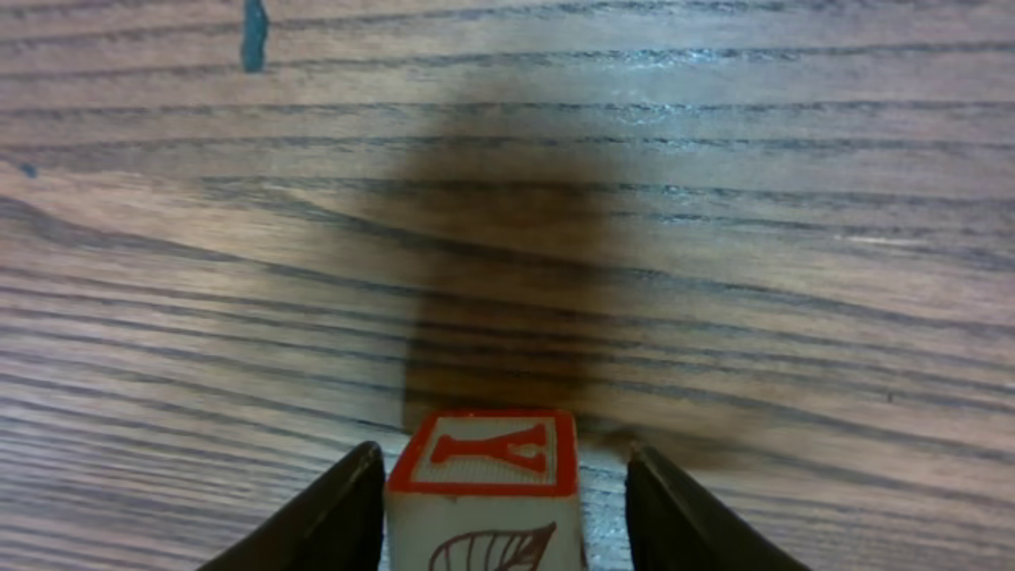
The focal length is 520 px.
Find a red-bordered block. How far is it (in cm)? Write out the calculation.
Location: (481, 452)
Edge pixels: (403, 452), (576, 452)
Apparent span = 576 - 403 = 173 px
Actual span ≈ 2.9 cm
Depth = focal length * actual span / apparent span = 520 * 2.9 / 173 = 8.7 cm
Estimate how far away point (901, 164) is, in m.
0.089
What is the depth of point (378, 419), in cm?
10.8
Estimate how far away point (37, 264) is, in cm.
10.9
